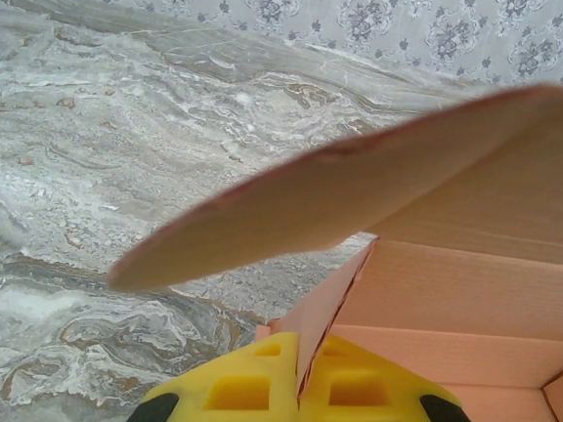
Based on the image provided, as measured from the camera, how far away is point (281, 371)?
0.230 feet

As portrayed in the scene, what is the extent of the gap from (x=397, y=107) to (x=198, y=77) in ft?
0.653

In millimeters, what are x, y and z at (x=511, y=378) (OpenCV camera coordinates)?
(108, 79, 175)

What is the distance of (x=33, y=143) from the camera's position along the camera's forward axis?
25.9 centimetres

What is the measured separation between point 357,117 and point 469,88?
0.660ft

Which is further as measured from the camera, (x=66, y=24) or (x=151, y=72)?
(x=66, y=24)

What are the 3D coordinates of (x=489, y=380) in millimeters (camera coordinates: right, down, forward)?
(97, 79, 175)

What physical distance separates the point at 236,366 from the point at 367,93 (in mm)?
375

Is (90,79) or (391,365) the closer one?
(391,365)

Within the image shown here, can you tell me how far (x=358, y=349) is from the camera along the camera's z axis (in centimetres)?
7.9

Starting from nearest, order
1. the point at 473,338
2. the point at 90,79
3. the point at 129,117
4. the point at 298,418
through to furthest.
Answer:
the point at 298,418 < the point at 473,338 < the point at 129,117 < the point at 90,79

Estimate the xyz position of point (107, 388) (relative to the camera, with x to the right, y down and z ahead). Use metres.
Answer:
(-0.072, 0.073, 0.159)

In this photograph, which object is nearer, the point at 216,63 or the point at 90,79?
the point at 90,79

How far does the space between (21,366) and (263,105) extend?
0.262 metres

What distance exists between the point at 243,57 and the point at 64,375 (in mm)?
347

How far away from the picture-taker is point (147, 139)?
0.282 metres

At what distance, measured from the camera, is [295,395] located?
0.063m

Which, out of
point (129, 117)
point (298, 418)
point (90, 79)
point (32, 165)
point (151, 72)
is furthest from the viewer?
point (151, 72)

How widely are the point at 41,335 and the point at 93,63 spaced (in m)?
0.266

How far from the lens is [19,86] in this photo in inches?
11.89

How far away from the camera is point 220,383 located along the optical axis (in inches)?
2.72

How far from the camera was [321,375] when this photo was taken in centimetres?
6.9

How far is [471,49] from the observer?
0.486 m
